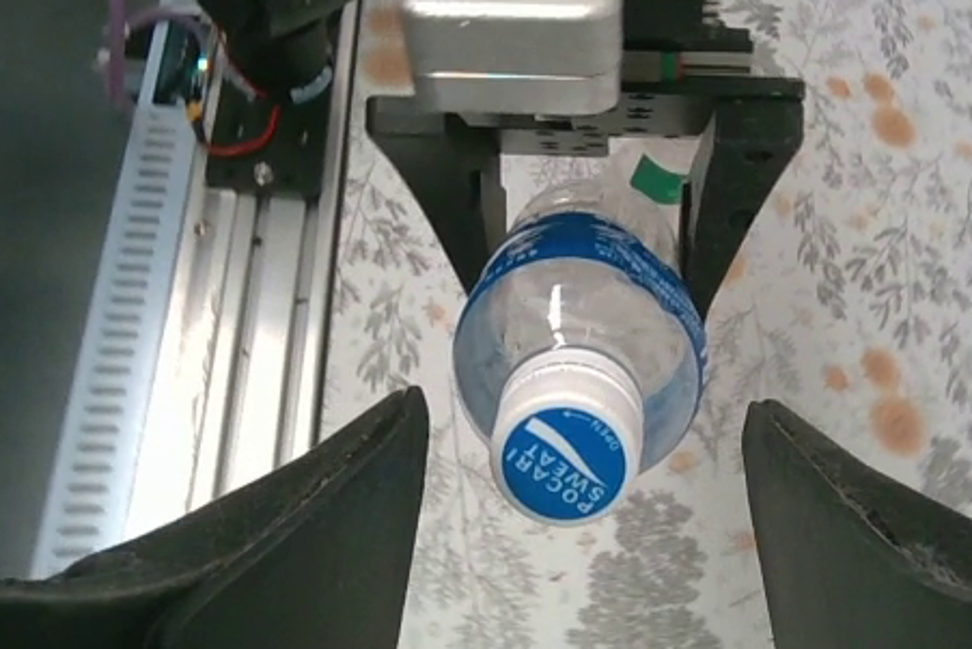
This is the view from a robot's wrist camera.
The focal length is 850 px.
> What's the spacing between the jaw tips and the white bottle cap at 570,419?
Roughly 1.2cm.
